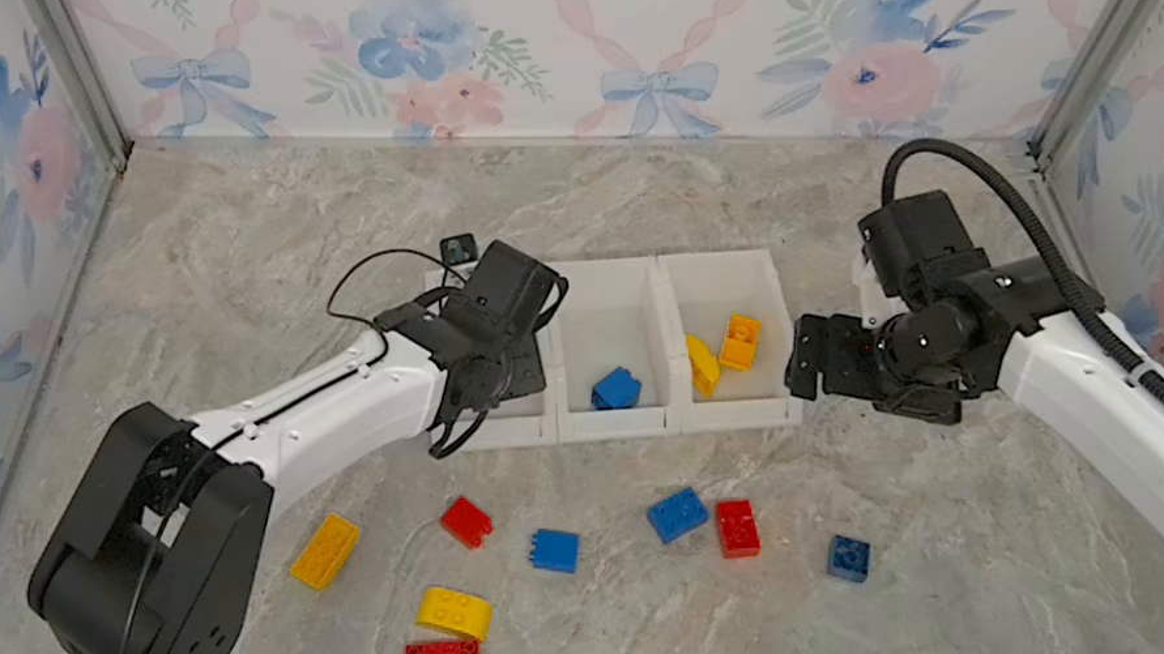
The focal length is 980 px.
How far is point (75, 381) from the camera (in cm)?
102.6
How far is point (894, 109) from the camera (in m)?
1.233
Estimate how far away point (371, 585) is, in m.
0.881
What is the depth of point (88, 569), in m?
0.484
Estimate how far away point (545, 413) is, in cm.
94.2
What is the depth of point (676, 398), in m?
0.943
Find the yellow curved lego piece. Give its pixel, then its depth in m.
(704, 359), 1.002 m
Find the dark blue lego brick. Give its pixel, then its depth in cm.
(849, 559), 88.7 cm
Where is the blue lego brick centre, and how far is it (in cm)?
(550, 550), 90.6 cm
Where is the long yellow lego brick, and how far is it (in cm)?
(337, 537), 89.0 cm
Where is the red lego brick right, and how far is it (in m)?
(740, 539), 0.891 m
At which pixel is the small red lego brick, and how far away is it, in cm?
(468, 521), 91.6 cm
